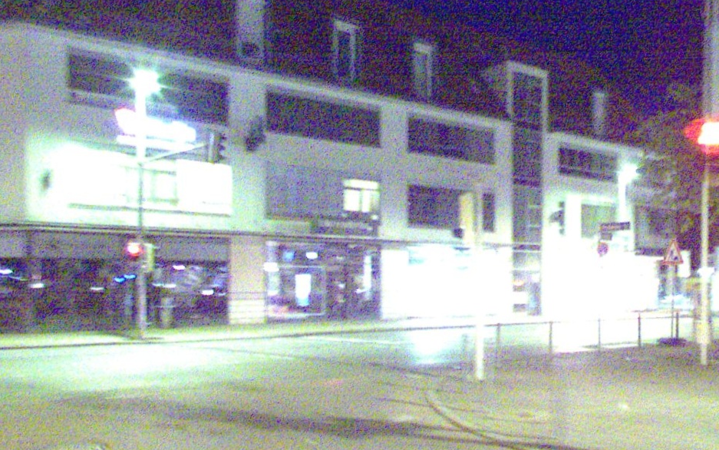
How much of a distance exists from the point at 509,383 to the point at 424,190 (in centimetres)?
2527

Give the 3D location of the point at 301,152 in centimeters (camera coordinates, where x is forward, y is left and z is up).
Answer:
(3346, 240, 299)

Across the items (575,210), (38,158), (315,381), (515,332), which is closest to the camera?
(315,381)

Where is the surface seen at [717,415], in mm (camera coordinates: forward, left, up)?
(8716, -4294, -2213)

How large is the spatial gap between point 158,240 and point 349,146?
992 centimetres

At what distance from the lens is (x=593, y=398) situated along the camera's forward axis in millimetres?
10568

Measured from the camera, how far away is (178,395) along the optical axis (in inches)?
482

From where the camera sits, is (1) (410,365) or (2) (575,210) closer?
(1) (410,365)

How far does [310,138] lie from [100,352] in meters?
14.8

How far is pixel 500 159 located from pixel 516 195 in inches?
171

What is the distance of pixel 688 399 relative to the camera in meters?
10.1

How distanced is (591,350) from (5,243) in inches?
774

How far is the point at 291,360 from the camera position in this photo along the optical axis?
17933mm

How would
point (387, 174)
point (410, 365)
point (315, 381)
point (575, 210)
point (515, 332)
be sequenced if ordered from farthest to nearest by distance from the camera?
point (575, 210) > point (387, 174) > point (515, 332) > point (410, 365) > point (315, 381)

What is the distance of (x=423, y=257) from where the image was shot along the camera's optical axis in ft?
139

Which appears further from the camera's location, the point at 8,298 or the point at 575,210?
the point at 575,210

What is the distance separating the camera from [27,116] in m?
27.2

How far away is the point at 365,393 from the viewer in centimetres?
1227

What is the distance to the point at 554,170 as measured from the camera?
43476 millimetres

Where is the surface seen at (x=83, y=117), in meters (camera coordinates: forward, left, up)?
(28.25, 9.60, 3.58)

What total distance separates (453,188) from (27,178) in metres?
19.6

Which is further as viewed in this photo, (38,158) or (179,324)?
(179,324)

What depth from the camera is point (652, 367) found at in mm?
15013
